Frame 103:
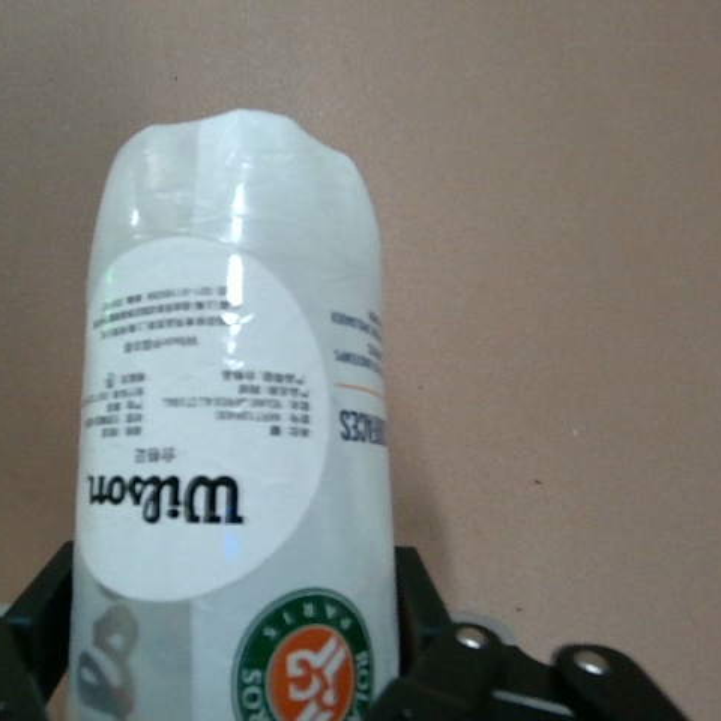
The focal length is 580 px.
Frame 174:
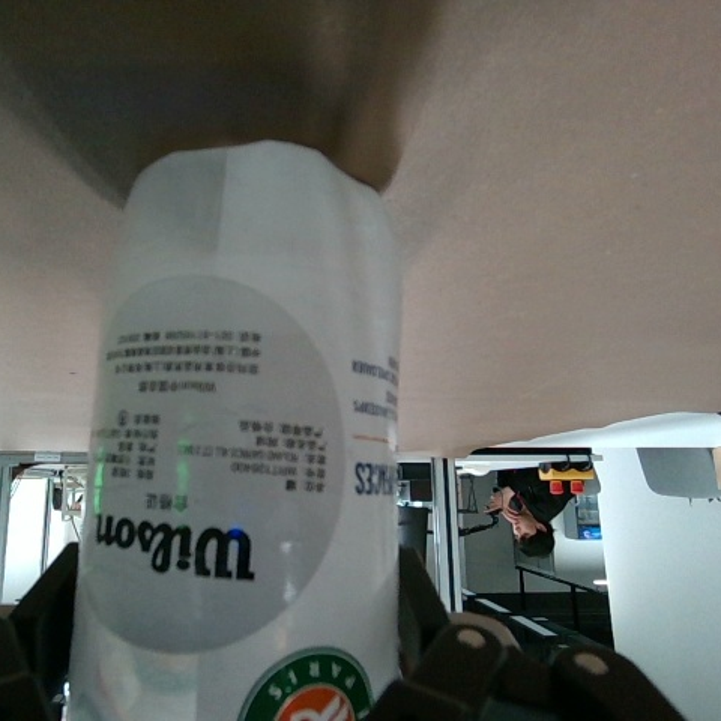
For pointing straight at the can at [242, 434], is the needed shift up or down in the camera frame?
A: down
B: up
B
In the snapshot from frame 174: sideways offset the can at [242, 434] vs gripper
Right: 0.4 centimetres
